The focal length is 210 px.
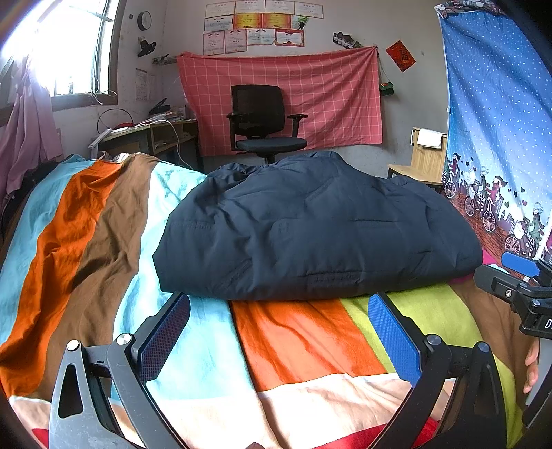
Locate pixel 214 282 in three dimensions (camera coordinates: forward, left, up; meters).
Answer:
(0.220, 0.069, -0.055)

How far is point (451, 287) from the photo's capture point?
265mm

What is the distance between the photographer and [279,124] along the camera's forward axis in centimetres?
158.6

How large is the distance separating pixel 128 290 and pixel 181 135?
1230 millimetres

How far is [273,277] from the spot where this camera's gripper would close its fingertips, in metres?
0.087

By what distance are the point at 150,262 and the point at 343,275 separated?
0.327 m

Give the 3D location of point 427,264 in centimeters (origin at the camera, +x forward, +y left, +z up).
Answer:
(22.2, -19.3, -4.2)

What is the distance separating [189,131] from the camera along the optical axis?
1365mm

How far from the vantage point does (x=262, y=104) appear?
1.469 meters

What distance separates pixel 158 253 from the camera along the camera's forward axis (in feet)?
0.731

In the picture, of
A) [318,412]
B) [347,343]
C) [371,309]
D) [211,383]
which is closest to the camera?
[371,309]

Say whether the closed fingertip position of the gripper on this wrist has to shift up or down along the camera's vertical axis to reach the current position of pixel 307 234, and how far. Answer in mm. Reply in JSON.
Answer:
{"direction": "up", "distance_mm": 32}

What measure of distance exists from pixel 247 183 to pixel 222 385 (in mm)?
261

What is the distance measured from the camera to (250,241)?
0.752 feet

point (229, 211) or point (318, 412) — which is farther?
point (229, 211)

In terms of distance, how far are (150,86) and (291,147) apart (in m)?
1.279

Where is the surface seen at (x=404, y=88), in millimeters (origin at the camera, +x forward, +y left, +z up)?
(1561, -1338, 1522)

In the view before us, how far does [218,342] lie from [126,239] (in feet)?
1.109

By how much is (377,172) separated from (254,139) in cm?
136.0

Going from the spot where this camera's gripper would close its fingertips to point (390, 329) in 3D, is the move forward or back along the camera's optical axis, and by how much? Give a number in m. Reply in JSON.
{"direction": "back", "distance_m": 0.053}

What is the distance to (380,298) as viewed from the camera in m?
0.093

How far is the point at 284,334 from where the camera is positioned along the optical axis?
23.8cm

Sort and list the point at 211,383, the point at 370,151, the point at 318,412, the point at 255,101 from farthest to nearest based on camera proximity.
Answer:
the point at 370,151, the point at 255,101, the point at 211,383, the point at 318,412

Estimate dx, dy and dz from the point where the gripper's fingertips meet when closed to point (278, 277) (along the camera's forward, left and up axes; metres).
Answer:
(0.086, -0.001, -0.012)

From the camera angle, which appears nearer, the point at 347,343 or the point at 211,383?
the point at 211,383

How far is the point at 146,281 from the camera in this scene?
0.968ft

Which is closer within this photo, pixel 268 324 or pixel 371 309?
pixel 371 309
